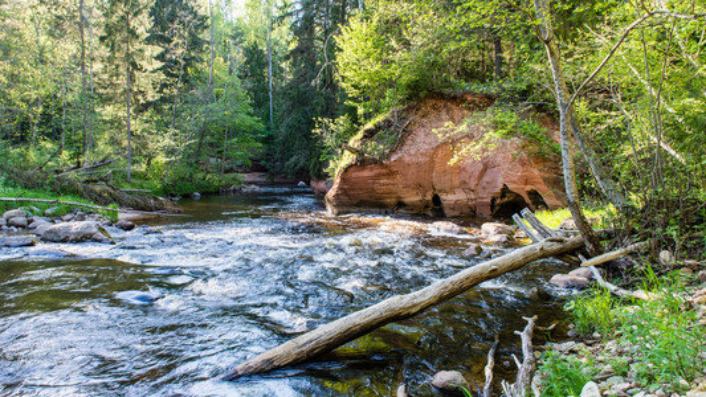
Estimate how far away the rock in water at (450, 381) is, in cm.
295.1
